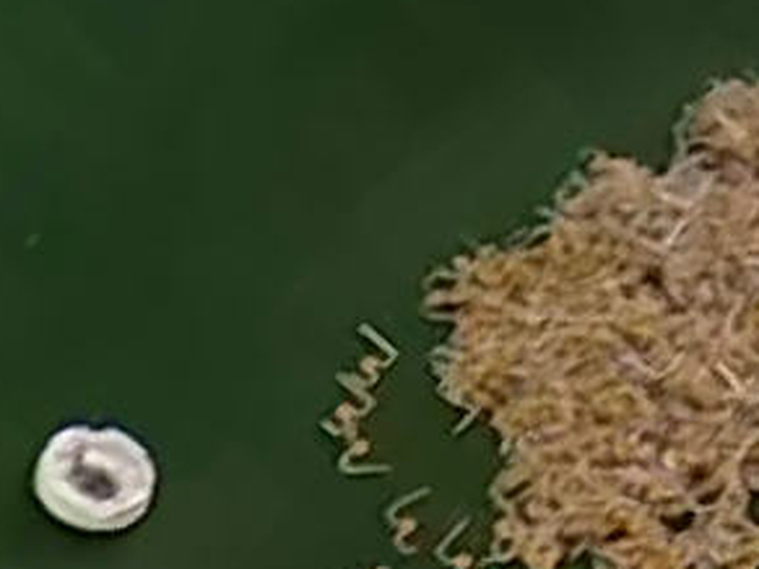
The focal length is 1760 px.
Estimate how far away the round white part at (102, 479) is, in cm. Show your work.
Edges: (31, 479), (158, 479)
Physical size ≈ 2.7 cm
Size in pixels = 158 - 31 = 127 px
Depth = focal length × physical size / size in pixels = 1760 × 2.7 / 127 = 37.4 cm
